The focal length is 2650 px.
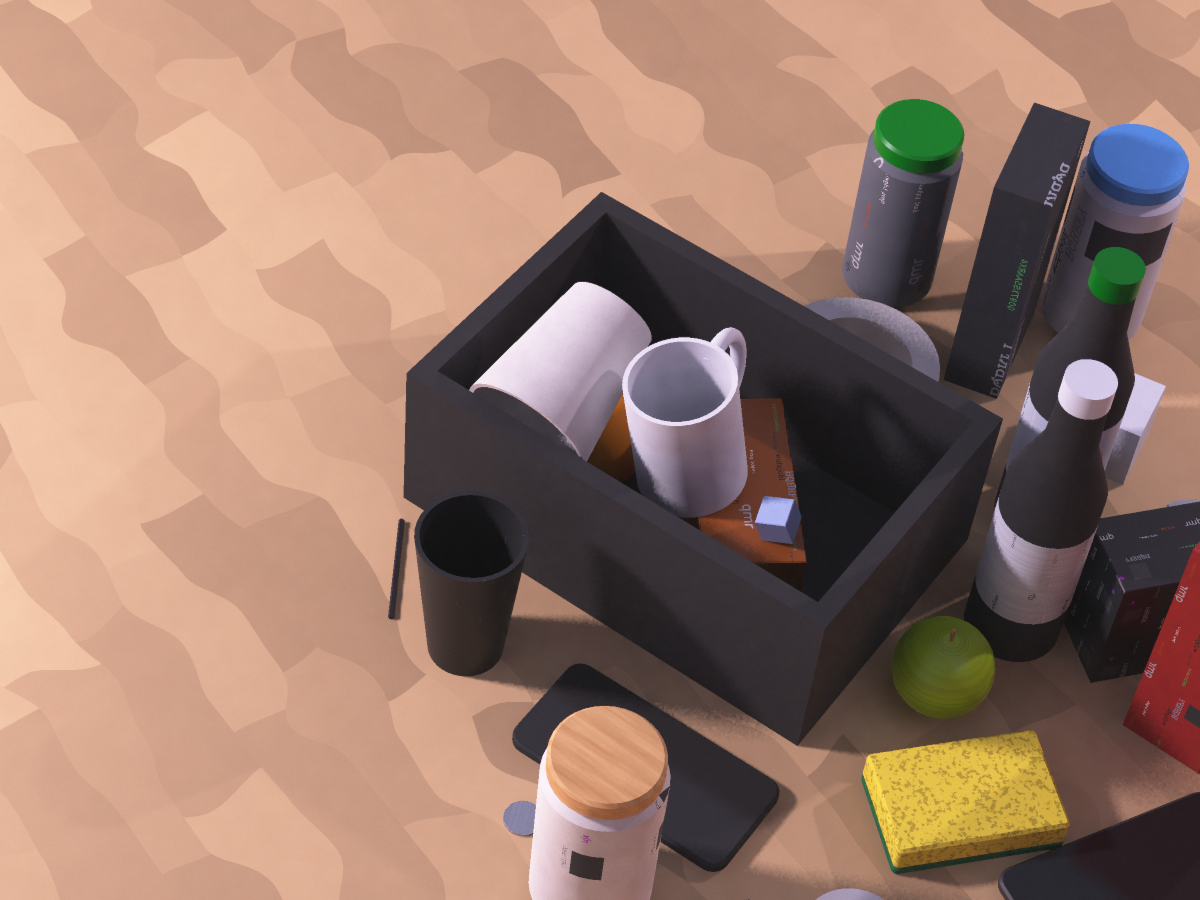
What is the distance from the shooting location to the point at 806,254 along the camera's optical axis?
1842mm

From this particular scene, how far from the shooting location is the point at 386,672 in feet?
5.228

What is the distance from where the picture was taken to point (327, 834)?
1.519m

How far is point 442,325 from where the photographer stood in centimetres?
177.5

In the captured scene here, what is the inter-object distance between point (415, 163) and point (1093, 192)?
0.479 meters

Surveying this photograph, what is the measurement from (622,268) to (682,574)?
25.7cm

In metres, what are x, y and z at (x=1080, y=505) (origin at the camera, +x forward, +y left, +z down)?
(1.521, -0.276, 0.032)

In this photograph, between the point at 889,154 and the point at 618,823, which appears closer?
the point at 618,823

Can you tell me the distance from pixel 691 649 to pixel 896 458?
0.190m

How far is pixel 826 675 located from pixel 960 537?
0.170 metres

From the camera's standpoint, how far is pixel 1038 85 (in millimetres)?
1971

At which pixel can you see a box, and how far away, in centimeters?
(1015, 248), 166.5 centimeters

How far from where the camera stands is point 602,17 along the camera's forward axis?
1985 millimetres

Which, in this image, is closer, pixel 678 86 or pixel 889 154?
pixel 889 154

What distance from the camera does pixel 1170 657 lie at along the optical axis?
1.540 meters

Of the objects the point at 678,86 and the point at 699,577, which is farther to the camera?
the point at 678,86

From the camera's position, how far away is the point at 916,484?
1.666 metres

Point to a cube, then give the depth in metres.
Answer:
[778, 519], 1.564 metres

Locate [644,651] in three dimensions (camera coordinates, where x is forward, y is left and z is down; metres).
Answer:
(1.617, -0.027, 0.123)
